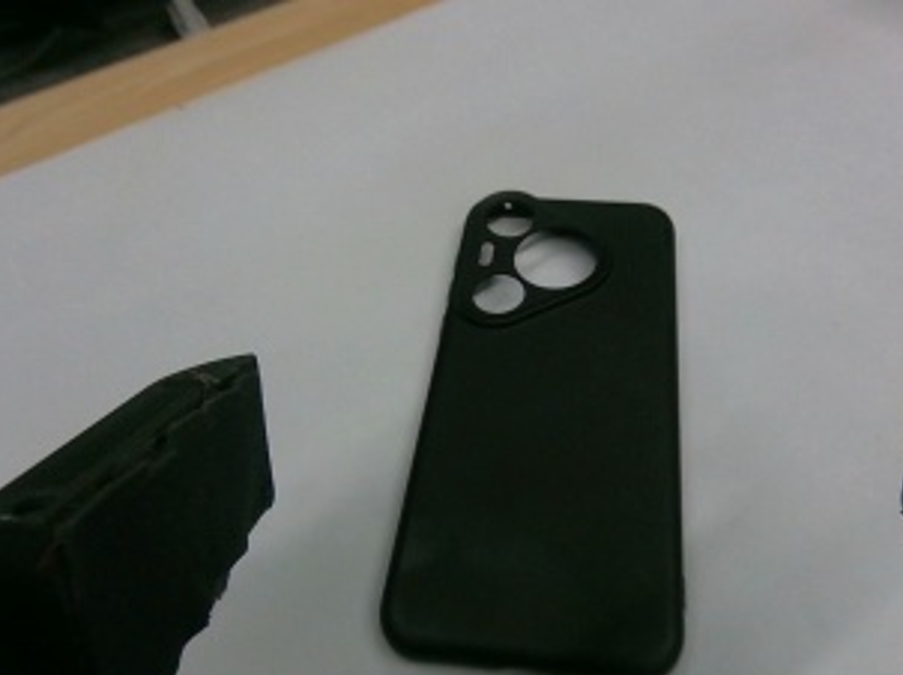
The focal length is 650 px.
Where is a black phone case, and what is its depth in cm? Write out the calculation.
Pixel: (551, 449)
Opposite edges: (422, 420), (681, 449)
Apparent size = √((681 − 422)² + (449 − 420)²) = 261 px
Actual size ≈ 7.7 cm
Depth = focal length × actual size ÷ apparent size = 650 × 7.7 ÷ 261 = 19.2 cm
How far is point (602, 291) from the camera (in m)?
0.220
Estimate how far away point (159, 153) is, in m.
0.284
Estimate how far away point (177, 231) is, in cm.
25.7
